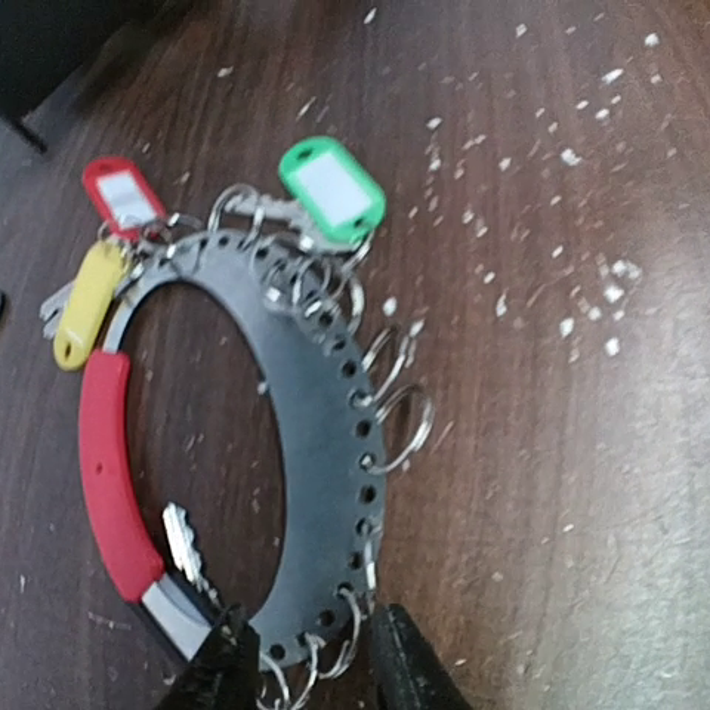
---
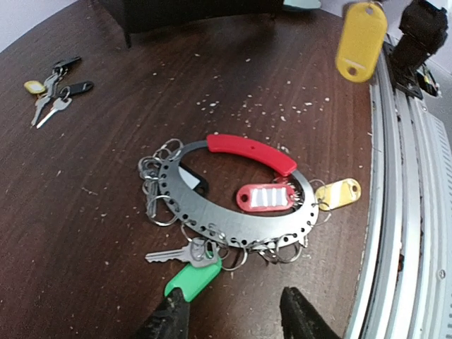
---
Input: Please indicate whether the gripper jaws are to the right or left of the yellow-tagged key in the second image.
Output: right
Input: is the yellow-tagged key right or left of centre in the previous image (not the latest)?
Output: left
